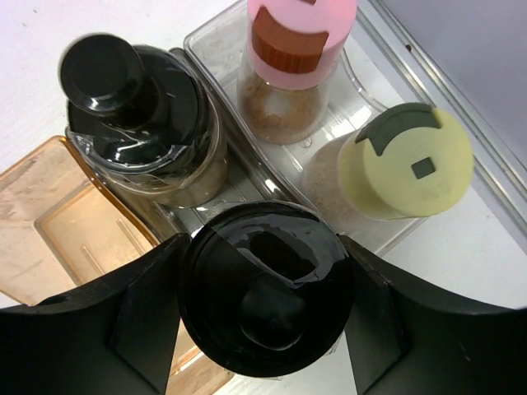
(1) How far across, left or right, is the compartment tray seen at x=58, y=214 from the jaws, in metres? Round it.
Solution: Left by 0.15 m
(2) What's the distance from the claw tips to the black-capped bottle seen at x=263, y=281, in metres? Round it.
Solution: ~0.04 m
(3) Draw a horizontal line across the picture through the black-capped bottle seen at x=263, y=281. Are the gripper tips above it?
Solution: Yes
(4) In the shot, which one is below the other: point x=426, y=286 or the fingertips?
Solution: Point x=426, y=286
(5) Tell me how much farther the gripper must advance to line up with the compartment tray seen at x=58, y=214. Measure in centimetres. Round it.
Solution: ~6 cm
